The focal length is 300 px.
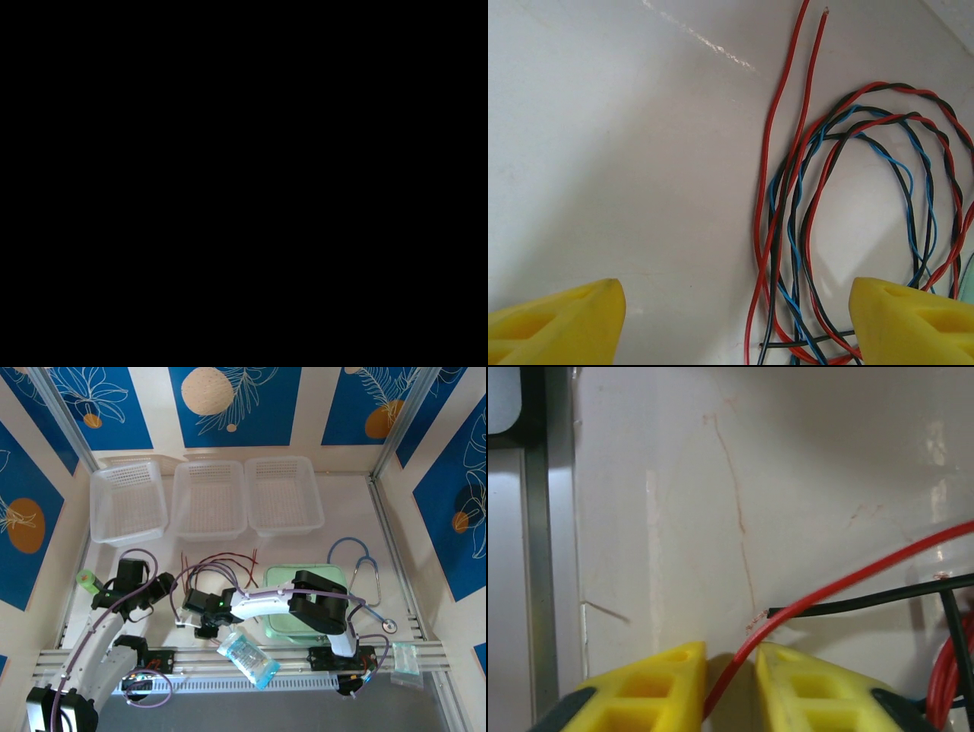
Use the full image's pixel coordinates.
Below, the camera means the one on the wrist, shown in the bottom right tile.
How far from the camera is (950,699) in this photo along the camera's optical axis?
0.275 ft

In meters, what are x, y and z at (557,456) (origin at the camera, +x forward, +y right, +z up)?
(0.098, -0.057, 0.030)

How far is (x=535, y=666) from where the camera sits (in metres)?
0.099

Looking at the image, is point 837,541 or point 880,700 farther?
point 837,541

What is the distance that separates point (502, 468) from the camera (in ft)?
0.327

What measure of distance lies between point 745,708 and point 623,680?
0.044m

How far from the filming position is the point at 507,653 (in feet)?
0.322

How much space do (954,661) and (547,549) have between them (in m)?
0.130

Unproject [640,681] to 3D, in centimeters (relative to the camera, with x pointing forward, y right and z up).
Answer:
(7.3, -2.2, -3.2)

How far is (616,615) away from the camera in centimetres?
9.7

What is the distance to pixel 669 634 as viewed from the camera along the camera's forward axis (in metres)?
0.096

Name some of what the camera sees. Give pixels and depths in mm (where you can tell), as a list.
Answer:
- white tabletop (640, 481): 96 mm
- thin black wire (852, 602)

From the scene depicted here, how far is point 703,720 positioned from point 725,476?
0.078 meters

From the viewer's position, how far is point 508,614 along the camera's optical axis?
98 mm

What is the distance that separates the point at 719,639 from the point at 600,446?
0.239ft

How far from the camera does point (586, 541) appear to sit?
0.097 m

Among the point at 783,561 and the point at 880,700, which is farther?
the point at 783,561
